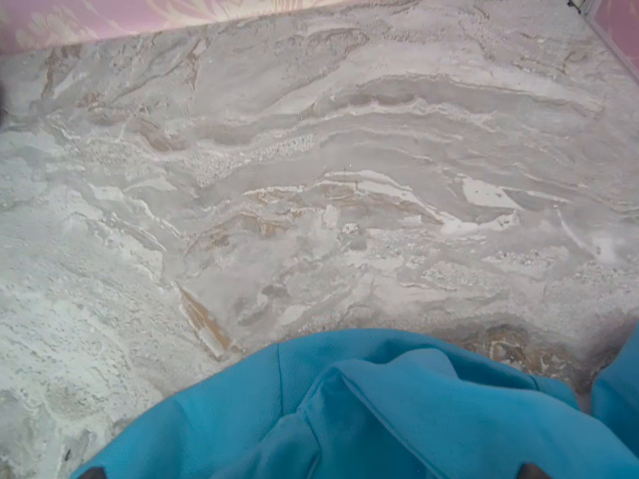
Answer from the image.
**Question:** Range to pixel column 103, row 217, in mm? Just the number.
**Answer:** 272

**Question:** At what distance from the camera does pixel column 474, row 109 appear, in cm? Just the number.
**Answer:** 31

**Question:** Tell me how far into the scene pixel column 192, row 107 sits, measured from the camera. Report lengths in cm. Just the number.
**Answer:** 33

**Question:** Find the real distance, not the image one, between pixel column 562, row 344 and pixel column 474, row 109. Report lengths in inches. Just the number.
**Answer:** 7

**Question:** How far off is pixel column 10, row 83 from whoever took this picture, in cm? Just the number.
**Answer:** 37

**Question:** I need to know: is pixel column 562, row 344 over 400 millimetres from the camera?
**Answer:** nope

